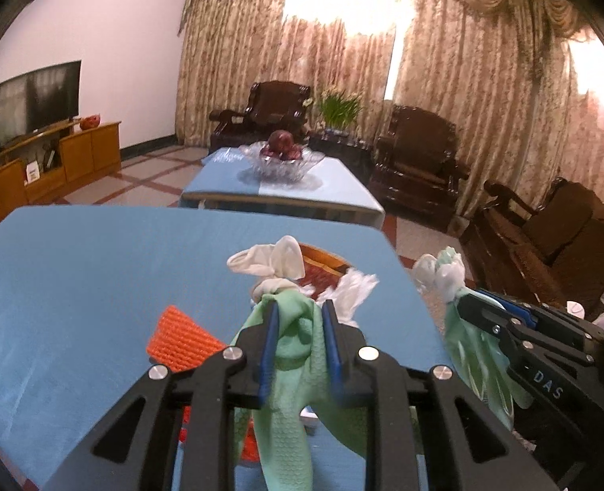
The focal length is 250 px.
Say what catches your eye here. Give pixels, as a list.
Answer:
- blue counter [79, 274]

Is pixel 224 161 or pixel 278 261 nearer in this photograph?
pixel 278 261

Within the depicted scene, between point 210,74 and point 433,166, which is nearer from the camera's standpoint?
point 433,166

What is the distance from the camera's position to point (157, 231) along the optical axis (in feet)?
1.43

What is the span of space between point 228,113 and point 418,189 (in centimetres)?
199.4

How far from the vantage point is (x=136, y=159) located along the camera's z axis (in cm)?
256.5

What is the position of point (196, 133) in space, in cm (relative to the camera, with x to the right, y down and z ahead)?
(-159.2, -169.8, 320.6)

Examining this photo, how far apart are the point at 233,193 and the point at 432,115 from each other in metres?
2.43

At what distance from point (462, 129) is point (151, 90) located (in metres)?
4.02

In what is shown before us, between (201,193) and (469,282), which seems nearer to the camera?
(201,193)

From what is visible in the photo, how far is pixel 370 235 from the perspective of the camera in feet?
1.77

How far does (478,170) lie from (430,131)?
739 millimetres

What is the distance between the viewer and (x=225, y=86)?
2719 mm

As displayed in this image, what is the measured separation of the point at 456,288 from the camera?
148mm

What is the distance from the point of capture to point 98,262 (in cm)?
32.6

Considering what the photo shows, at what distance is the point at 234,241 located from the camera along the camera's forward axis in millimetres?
442

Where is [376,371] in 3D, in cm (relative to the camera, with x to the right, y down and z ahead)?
(2.3, 3.8, 6.6)

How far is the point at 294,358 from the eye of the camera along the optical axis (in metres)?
0.10
